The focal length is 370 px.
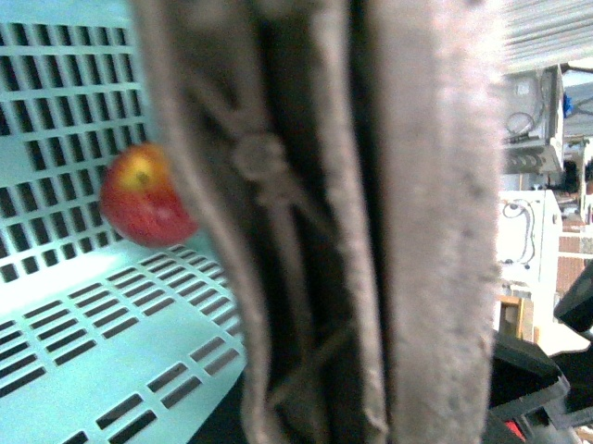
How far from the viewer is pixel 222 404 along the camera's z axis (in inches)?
2.39

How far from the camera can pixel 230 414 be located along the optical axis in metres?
0.059
